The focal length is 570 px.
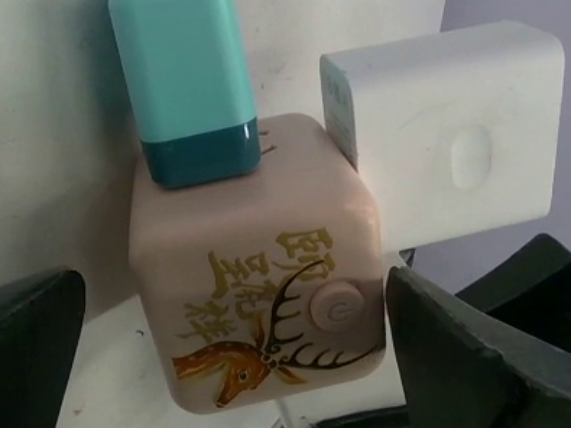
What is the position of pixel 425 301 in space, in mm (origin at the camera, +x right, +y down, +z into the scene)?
(29, 18, 121)

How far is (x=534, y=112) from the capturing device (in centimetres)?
14.1

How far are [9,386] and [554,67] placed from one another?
0.455 feet

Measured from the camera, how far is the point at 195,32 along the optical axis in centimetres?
11.6

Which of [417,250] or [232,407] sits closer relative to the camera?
[232,407]

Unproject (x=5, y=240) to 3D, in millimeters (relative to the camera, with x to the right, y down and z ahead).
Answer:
(-63, 6, 125)

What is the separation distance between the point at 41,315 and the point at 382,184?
8.4 centimetres

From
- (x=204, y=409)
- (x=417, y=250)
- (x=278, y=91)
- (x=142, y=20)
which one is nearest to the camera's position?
(x=142, y=20)

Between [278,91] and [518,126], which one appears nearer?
[518,126]

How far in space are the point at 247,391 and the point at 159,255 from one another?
0.138ft

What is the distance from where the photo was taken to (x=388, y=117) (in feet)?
0.438

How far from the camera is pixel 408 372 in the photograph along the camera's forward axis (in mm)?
134

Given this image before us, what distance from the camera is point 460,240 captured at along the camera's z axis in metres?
0.689

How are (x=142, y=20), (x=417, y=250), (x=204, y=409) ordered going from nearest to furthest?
(x=142, y=20) < (x=204, y=409) < (x=417, y=250)

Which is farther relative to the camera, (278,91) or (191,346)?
(278,91)

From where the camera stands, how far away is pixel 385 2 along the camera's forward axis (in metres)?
0.366

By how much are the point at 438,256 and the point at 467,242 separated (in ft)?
0.130

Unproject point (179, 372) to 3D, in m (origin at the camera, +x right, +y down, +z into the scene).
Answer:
(-0.024, 0.036, 0.130)

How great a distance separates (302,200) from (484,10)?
0.581 meters

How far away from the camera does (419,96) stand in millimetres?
133

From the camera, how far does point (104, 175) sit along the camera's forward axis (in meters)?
0.151

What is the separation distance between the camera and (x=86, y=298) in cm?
15.6

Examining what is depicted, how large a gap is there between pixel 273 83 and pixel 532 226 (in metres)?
0.508
